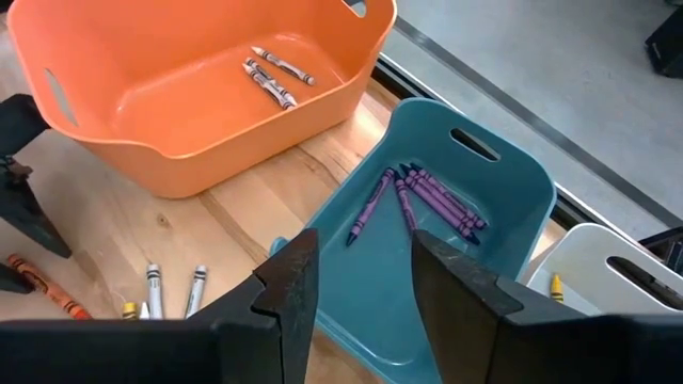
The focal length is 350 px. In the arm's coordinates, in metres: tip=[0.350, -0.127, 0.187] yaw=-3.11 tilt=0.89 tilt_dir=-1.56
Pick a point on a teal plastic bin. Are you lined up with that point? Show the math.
Teal plastic bin: pixel (368, 316)
Where the gripper would land, going straight down: (347, 335)
Error right in the picture ≈ 0.018 m
Error up in the picture ≈ 0.014 m
Picture right, in the arm's axes = (cos(yaw), sin(yaw)) = (cos(-3.11), sin(-3.11)) = (-1.000, -0.032)
Picture up, in the arm's axes = (-sin(yaw), cos(yaw)) = (0.032, -1.000)
Move = error right * picture right + error up * picture up = 0.018 * (-1.000, -0.032) + 0.014 * (0.032, -1.000) = (-0.018, -0.015) m
Target = tip + move = (0.350, -0.127) + (-0.018, -0.015) = (0.332, -0.142) m
Length of the move = sqrt((-0.018)^2 + (-0.015)^2) = 0.023 m
Lined up (within 0.02 m)? 0.023 >= 0.02, so no
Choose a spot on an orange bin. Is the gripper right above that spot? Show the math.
Orange bin: pixel (145, 91)
Where the gripper would land, going straight down: (347, 335)
Error right in the picture ≈ -0.217 m
Error up in the picture ≈ 0.239 m
Picture right, in the arm's axes = (cos(yaw), sin(yaw)) = (cos(-3.11), sin(-3.11)) = (-1.000, -0.032)
Picture up, in the arm's axes = (-sin(yaw), cos(yaw)) = (0.032, -1.000)
Move = error right * picture right + error up * picture up = -0.217 * (-1.000, -0.032) + 0.239 * (0.032, -1.000) = (0.225, -0.232) m
Target = tip + move = (0.350, -0.127) + (0.225, -0.232) = (0.575, -0.359) m
Length of the move = sqrt(0.225^2 + (-0.232)^2) = 0.323 m
Lined up (within 0.02 m)? 0.323 >= 0.02, so no
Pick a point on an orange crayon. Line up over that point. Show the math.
Orange crayon: pixel (46, 286)
Where the gripper would land, going straight down: (347, 335)
Error right in the picture ≈ -0.239 m
Error up in the picture ≈ 0.031 m
Picture right, in the arm's axes = (cos(yaw), sin(yaw)) = (cos(-3.11), sin(-3.11)) = (-1.000, -0.032)
Picture up, in the arm's axes = (-sin(yaw), cos(yaw)) = (0.032, -1.000)
Move = error right * picture right + error up * picture up = -0.239 * (-1.000, -0.032) + 0.031 * (0.032, -1.000) = (0.240, -0.023) m
Target = tip + move = (0.350, -0.127) + (0.240, -0.023) = (0.590, -0.150) m
Length of the move = sqrt(0.240^2 + (-0.023)^2) = 0.241 m
Lined up before moving (within 0.02 m)? 0.241 >= 0.02, so no
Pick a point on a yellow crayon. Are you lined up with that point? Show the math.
Yellow crayon: pixel (556, 284)
Where the gripper would land, going straight down: (347, 335)
Error right in the picture ≈ 0.181 m
Error up in the picture ≈ 0.042 m
Picture right, in the arm's axes = (cos(yaw), sin(yaw)) = (cos(-3.11), sin(-3.11)) = (-1.000, -0.032)
Picture up, in the arm's axes = (-sin(yaw), cos(yaw)) = (0.032, -1.000)
Move = error right * picture right + error up * picture up = 0.181 * (-1.000, -0.032) + 0.042 * (0.032, -1.000) = (-0.180, -0.048) m
Target = tip + move = (0.350, -0.127) + (-0.180, -0.048) = (0.170, -0.175) m
Length of the move = sqrt((-0.180)^2 + (-0.048)^2) = 0.186 m
Lined up (within 0.02 m)? 0.186 >= 0.02, so no
